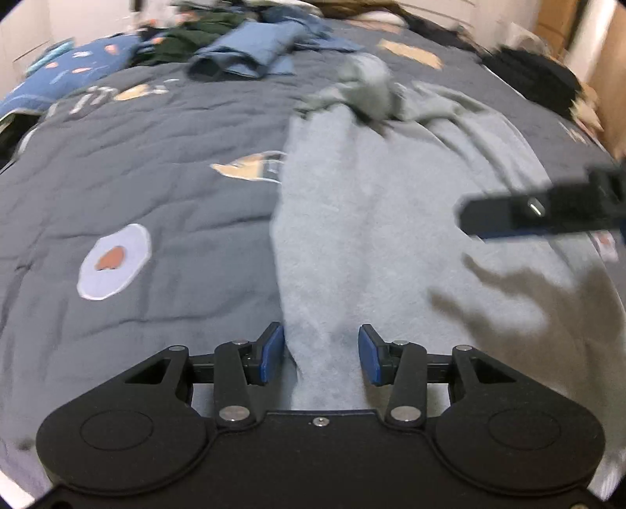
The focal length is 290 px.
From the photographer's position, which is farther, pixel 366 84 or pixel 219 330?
pixel 366 84

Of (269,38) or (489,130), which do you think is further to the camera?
(269,38)

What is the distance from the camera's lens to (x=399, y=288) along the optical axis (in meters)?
0.181

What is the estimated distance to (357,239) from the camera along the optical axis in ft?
0.633

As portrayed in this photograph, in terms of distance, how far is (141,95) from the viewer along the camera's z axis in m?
0.361

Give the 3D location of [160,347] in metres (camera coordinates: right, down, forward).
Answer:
(-0.097, 0.054, 0.152)

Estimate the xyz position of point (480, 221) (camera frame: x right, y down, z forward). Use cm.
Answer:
(6.9, -1.6, 11.3)

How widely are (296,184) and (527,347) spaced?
0.692 ft

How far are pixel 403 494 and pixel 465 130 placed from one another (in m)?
0.380

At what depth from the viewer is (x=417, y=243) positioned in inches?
8.08

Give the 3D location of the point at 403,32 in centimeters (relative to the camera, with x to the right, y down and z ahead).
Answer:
(35.4, -97.4, 94.9)

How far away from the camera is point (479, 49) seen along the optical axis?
45.61 inches

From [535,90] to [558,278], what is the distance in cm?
80.9

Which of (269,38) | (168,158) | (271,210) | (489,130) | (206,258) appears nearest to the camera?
(206,258)

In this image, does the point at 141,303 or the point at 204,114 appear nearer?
the point at 141,303

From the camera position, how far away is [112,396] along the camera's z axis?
55mm

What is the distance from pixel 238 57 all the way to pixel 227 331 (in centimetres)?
42.0

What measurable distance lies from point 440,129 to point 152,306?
14.26 inches

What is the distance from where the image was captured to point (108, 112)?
329 millimetres

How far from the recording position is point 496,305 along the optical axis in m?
0.183

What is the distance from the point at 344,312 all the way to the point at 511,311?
0.424 feet

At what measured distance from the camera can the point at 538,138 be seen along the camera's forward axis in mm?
438

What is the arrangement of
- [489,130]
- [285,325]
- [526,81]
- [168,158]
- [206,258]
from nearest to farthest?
[285,325] → [206,258] → [168,158] → [489,130] → [526,81]
